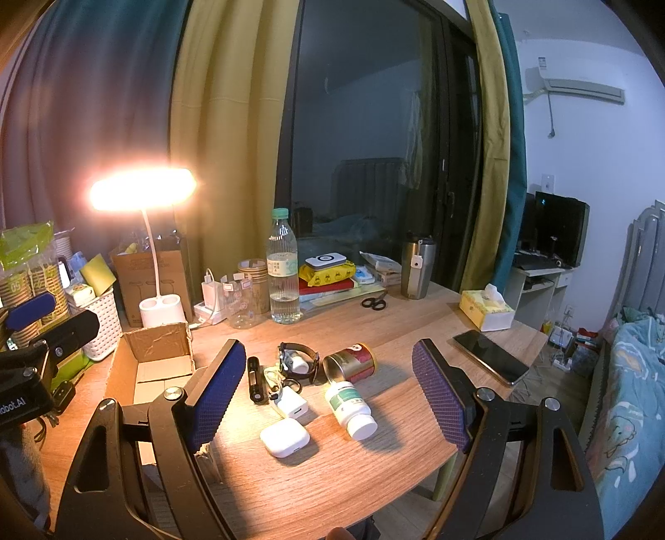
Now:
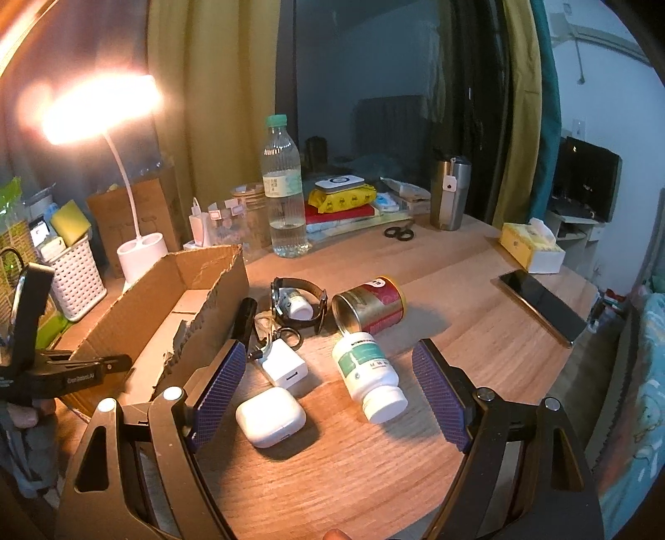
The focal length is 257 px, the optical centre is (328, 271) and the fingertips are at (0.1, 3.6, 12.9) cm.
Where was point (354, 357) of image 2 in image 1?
[340, 397]
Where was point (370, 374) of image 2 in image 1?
[351, 407]
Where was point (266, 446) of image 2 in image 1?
[283, 457]
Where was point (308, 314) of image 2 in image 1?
[305, 369]
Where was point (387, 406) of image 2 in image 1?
[364, 426]
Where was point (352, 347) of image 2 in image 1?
[339, 391]
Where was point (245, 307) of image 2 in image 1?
[252, 363]
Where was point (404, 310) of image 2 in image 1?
[375, 367]
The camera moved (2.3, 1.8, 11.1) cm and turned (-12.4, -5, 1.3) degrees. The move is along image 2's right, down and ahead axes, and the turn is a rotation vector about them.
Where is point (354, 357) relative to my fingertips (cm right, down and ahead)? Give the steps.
Match in image 1: (340, 397)
Lens distortion: too large to triangulate
Estimated depth ≈ 19.8 cm
Right of the camera ≈ 2.1 cm
Down from the camera ≈ 6.9 cm
Offset = (right, down, depth) - fingertips = (2.1, 6.9, 19.8) - (0.1, 3.6, 12.9) = (2.0, 3.3, 6.9) cm
Between the fingers? no
